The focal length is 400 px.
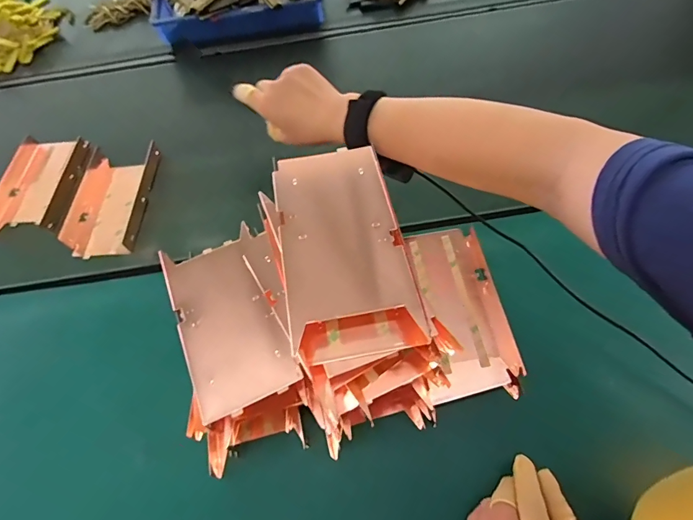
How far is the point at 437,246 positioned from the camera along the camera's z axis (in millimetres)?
430

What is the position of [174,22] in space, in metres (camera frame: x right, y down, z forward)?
(-0.269, -0.373, 0.624)

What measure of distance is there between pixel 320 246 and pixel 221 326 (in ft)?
0.38

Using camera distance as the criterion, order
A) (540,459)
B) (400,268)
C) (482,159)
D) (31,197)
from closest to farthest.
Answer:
(400,268) → (482,159) → (540,459) → (31,197)

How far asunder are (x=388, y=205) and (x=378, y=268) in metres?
0.05

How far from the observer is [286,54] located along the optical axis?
2.243 ft

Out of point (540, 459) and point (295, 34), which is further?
point (295, 34)

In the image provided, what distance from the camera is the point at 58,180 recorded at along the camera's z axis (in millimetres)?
544

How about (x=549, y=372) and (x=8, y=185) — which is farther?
(x=8, y=185)

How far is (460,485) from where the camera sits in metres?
0.40

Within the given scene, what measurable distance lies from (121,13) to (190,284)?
64.5 centimetres

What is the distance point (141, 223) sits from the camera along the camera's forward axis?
506mm

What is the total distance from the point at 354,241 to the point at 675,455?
1.129 ft

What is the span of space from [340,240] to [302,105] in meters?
0.18

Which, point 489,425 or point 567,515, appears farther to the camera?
point 489,425

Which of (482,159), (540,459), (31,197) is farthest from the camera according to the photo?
(31,197)

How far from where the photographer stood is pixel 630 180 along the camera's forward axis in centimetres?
23.8

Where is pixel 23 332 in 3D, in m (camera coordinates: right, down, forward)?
(-0.360, 0.081, 0.444)

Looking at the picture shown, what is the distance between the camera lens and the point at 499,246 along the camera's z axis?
15.91 inches

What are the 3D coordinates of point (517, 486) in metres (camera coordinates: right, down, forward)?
(0.126, 0.168, 0.295)

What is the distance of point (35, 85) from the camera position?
0.65 m

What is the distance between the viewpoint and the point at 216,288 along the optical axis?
34.5cm

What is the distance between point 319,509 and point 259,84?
412 millimetres
